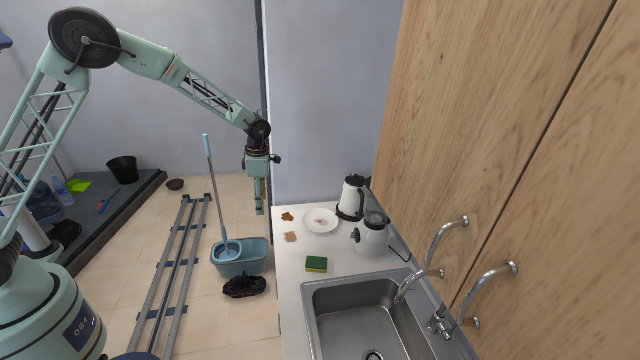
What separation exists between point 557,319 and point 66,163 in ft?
13.50

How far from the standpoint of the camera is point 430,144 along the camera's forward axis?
495 mm

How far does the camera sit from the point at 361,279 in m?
1.13

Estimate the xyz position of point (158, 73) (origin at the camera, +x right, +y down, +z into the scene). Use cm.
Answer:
(-41.5, -27.4, 67.8)

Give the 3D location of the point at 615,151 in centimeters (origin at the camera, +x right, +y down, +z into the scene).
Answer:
(26.3, -2.5, 23.5)

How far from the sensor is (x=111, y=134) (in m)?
2.95

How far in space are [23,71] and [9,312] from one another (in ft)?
9.81

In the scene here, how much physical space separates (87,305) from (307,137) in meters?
1.08

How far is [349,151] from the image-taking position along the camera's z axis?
143.4 centimetres

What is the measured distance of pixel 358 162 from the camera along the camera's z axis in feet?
4.87

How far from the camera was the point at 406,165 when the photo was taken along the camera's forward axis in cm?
58.4

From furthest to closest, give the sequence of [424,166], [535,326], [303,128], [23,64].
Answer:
[23,64] → [303,128] → [424,166] → [535,326]

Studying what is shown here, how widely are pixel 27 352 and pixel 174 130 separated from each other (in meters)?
2.69

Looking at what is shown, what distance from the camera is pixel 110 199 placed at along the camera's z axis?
2704mm

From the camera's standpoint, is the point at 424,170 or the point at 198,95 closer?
the point at 424,170

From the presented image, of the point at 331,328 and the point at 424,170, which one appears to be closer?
the point at 424,170

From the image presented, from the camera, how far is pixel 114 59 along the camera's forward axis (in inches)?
24.03

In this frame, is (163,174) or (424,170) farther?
(163,174)

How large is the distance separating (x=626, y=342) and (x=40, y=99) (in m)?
4.02

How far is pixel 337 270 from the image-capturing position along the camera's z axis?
3.811ft

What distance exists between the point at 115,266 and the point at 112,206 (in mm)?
718

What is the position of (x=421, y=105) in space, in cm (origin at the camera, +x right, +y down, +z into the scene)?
(19.8, -14.5, 51.5)

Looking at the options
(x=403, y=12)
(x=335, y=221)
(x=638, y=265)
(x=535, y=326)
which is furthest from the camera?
(x=335, y=221)
